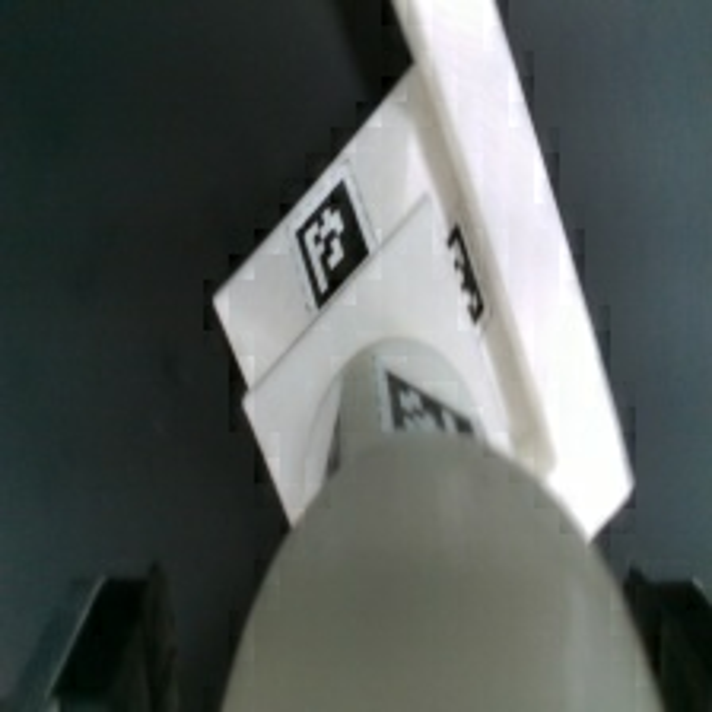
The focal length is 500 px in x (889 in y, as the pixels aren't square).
### Pixel (x=446, y=611) is how far from the camera? No need to be exact.
Depth: 62 mm.

### Pixel (x=131, y=93) is how far from the camera? No need to be exact.
Depth: 177 mm.

### Pixel (x=163, y=417) is how far from the camera? No need to be exact.
Depth: 193 mm.

### Pixel (x=332, y=131) is how far from the camera? No need to be exact.
Depth: 181 mm.

